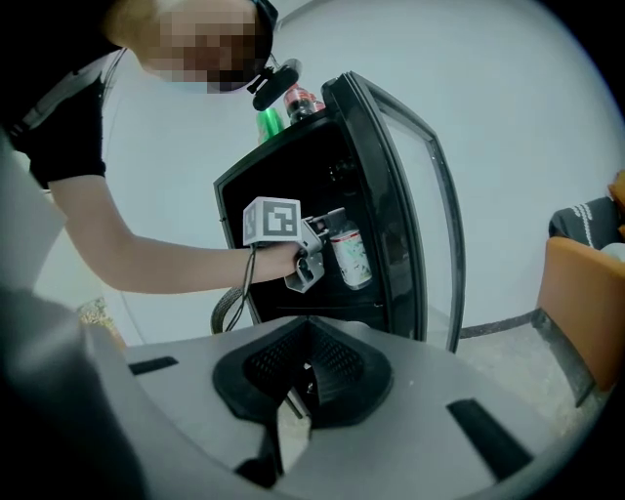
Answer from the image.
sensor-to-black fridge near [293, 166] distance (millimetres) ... 319
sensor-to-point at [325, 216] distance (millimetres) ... 258
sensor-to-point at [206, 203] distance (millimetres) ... 842
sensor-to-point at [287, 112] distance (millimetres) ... 249
